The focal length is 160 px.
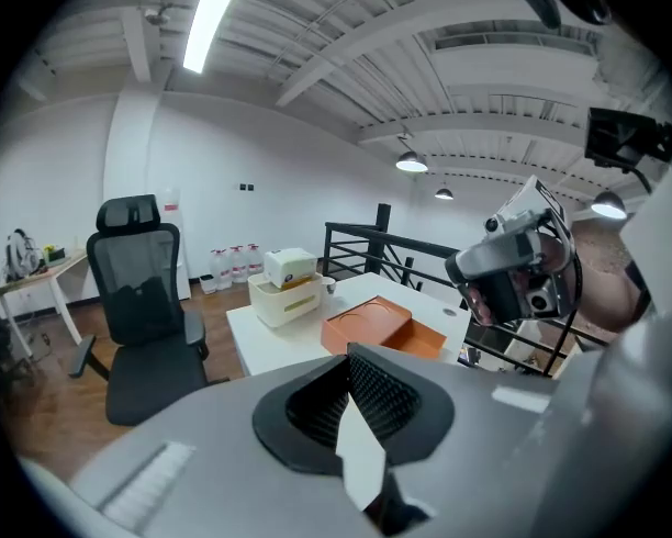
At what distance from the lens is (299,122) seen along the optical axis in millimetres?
2336

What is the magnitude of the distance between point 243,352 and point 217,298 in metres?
2.11

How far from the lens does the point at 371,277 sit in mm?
979

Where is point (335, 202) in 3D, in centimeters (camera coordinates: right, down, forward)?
(-1.5, -137.5, 328.0)

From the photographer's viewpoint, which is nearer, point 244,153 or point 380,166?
point 244,153

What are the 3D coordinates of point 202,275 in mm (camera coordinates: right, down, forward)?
(-2017, 93, 2129)

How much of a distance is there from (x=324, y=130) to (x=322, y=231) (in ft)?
6.65

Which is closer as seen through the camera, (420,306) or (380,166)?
(420,306)

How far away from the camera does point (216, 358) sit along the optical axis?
1.14 m

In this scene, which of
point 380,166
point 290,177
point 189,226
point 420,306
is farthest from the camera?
point 380,166

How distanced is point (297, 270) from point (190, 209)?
2.46 metres

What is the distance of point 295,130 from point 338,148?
96.7cm

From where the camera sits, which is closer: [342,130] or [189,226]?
[189,226]

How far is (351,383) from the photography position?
0.313ft

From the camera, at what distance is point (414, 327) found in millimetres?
493

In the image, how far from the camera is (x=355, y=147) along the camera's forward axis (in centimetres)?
317.7

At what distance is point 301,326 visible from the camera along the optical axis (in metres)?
0.51

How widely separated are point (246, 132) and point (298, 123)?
0.94 metres

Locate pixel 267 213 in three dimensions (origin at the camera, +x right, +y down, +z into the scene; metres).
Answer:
(-1.129, -0.911, 2.543)

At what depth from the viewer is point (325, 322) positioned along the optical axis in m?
0.43

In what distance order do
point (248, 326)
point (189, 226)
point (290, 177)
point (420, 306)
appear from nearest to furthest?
1. point (248, 326)
2. point (420, 306)
3. point (189, 226)
4. point (290, 177)

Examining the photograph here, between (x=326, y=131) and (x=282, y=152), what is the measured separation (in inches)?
41.72

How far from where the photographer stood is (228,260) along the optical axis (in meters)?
2.23
